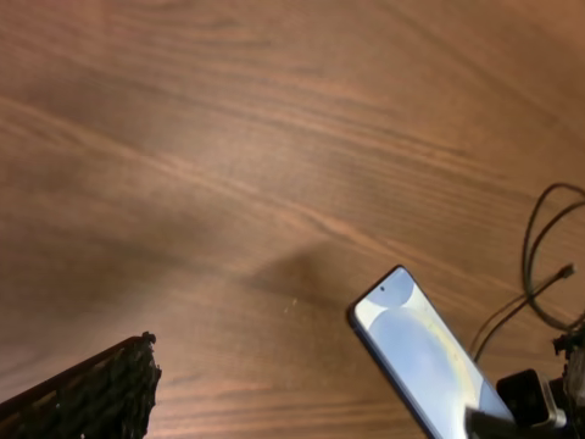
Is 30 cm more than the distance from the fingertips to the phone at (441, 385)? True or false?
True

